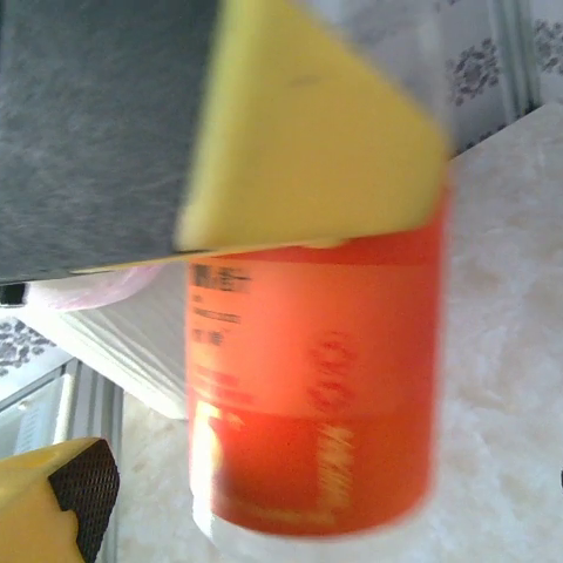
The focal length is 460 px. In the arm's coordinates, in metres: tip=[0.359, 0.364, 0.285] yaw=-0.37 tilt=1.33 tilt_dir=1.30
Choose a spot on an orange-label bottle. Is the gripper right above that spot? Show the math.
Orange-label bottle: pixel (313, 343)
Going straight down, the gripper lands at: (342, 460)
Gap right in the picture ≈ 0.006 m (as if seen from straight overhead; perspective puts the point's pixel left of the landing spot)
Gap up in the picture ≈ 0.007 m
Picture right, in the arm's axes = (cos(yaw), sin(yaw)) = (cos(-0.37), sin(-0.37)) = (0.932, -0.362)
Picture up, in the arm's axes = (-sin(yaw), cos(yaw)) = (0.362, 0.932)
Move = gap right × picture right + gap up × picture up = 0.006 × (0.932, -0.362) + 0.007 × (0.362, 0.932) = (0.008, 0.004) m
Target = tip + move = (0.359, 0.364) + (0.008, 0.004) = (0.367, 0.368) m
Distance to move = √(0.008² + 0.004²) = 0.009 m
Lined up (within 0.02 m)? 0.009 < 0.02, so yes
